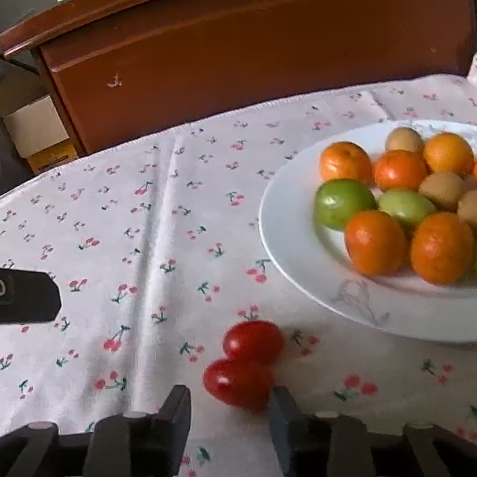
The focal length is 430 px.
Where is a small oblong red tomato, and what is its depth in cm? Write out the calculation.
Pixel: (250, 340)
Endpoints: (225, 335), (284, 346)
Span in the image = sqrt((284 - 225)^2 + (346 - 335)^2) = 60 px
Actual span: about 2.6 cm
Distance = focal length * actual span / span in the image = 430 * 2.6 / 60 = 18.6 cm
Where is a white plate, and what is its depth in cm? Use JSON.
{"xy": [401, 304], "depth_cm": 17.7}
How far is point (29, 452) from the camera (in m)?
0.074
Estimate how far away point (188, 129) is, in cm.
38.7
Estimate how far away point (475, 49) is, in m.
0.327
